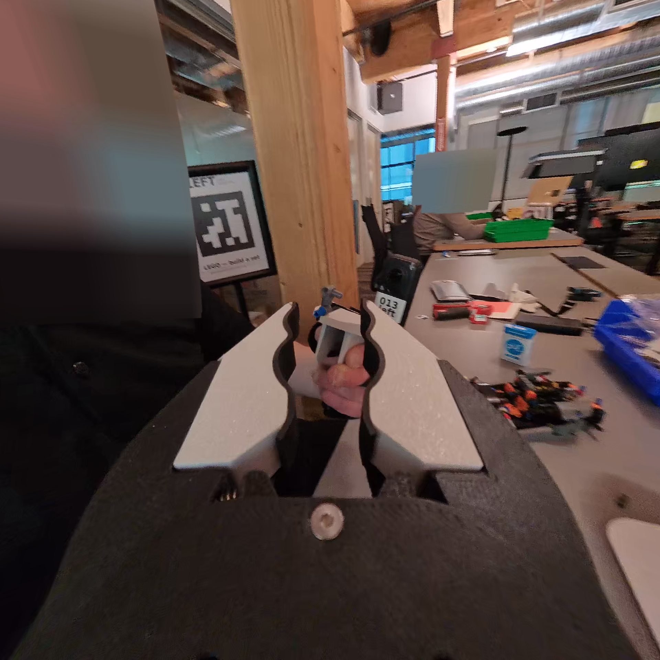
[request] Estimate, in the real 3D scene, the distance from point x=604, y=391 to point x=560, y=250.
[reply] Roughly 135.5 centimetres
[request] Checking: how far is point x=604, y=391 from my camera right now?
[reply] Roughly 45.8 centimetres
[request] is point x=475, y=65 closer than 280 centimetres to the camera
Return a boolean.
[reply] False
